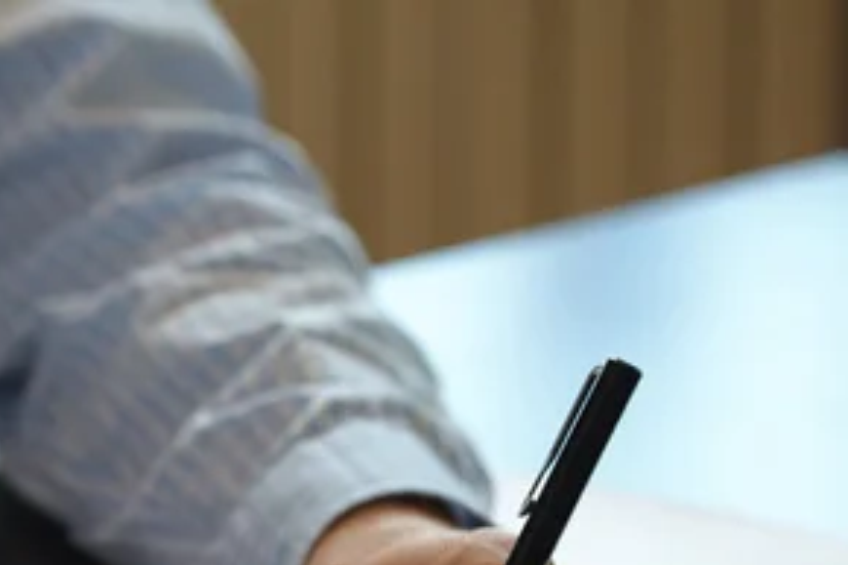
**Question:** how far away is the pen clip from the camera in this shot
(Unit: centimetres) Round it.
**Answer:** 99 cm

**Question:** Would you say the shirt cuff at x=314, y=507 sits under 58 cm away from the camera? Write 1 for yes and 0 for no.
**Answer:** 0

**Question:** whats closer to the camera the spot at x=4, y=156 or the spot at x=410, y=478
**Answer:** the spot at x=410, y=478

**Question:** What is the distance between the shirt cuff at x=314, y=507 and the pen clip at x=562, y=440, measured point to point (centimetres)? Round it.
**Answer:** 14 cm

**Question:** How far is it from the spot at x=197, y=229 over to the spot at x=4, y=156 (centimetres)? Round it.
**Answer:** 7 cm

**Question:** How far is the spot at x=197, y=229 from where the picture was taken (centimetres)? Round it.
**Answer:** 126 cm

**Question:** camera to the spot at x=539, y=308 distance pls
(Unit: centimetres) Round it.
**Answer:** 144 cm

